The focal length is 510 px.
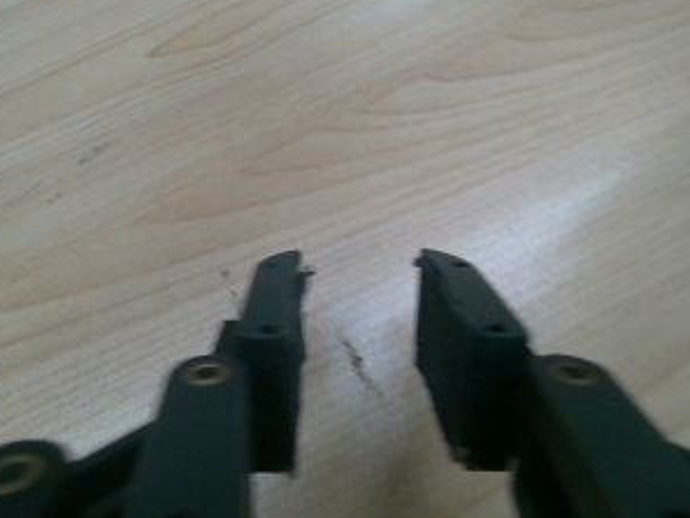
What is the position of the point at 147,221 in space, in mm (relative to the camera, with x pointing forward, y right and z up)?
(141, -57, 11)

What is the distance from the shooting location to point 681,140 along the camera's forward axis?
0.150 metres

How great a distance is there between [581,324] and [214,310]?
0.095 m

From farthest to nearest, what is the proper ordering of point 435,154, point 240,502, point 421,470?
point 435,154 → point 421,470 → point 240,502

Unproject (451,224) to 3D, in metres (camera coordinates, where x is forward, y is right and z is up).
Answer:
(0.141, 0.029, 0.010)

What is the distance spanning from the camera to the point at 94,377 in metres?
0.126

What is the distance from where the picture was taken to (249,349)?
0.074m

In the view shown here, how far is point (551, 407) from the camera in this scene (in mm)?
65

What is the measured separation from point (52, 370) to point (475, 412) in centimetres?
10.8

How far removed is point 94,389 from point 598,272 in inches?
5.30

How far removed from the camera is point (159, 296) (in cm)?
13.4

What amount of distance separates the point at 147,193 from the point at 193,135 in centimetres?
2.3

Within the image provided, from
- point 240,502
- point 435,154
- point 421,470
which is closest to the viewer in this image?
point 240,502

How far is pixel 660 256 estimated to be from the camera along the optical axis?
0.138 meters

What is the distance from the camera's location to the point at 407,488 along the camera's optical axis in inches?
4.65

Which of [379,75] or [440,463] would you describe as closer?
[440,463]

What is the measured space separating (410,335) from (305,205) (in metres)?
0.046

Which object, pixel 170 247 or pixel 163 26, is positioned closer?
pixel 170 247

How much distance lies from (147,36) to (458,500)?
0.545 feet

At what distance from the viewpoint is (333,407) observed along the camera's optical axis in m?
0.124

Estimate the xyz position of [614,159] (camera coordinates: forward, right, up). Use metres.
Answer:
(0.148, 0.076, 0.028)

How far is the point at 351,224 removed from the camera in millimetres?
141
